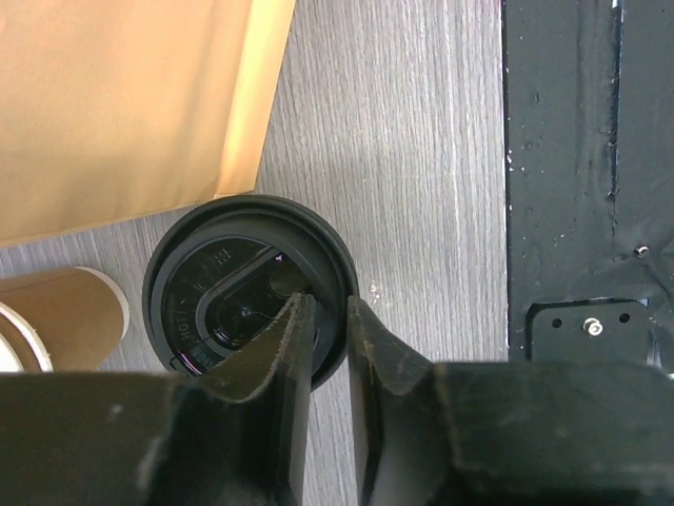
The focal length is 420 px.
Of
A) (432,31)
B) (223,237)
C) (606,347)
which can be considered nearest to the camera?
(223,237)

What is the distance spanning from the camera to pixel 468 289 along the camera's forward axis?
0.26 m

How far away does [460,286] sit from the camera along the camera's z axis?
260 mm

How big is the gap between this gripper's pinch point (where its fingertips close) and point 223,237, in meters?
0.05

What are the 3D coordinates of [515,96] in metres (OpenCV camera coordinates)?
(0.101, -0.090, 0.234)

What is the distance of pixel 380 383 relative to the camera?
73mm

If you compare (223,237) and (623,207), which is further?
(623,207)

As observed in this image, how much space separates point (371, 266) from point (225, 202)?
0.12m

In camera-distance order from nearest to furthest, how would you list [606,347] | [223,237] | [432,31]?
1. [223,237]
2. [432,31]
3. [606,347]

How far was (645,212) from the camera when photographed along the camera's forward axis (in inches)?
9.45

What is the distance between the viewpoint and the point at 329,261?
0.16 m

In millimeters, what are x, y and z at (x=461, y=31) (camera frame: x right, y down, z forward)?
(69, -125, 228)

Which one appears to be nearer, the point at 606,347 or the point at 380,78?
the point at 380,78

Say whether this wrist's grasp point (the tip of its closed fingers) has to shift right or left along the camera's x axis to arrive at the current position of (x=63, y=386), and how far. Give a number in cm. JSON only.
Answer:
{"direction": "left", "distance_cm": 1.9}

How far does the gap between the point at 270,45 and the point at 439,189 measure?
4.91 inches

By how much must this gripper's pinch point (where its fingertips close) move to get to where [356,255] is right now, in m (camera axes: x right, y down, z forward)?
(0.015, -0.018, 0.110)

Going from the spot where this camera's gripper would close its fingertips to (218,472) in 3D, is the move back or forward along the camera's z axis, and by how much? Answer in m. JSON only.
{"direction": "back", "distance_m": 0.111}

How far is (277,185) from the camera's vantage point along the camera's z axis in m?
0.25

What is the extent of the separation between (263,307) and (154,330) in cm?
4.2

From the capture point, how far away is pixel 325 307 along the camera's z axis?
150mm

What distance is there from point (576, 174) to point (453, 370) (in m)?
0.25

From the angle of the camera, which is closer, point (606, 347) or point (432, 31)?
point (432, 31)

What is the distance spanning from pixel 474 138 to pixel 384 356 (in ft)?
0.62

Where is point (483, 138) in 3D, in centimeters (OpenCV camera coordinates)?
(8.5, -6.8, 24.0)

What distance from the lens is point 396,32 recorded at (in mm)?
230

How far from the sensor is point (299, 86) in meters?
0.24
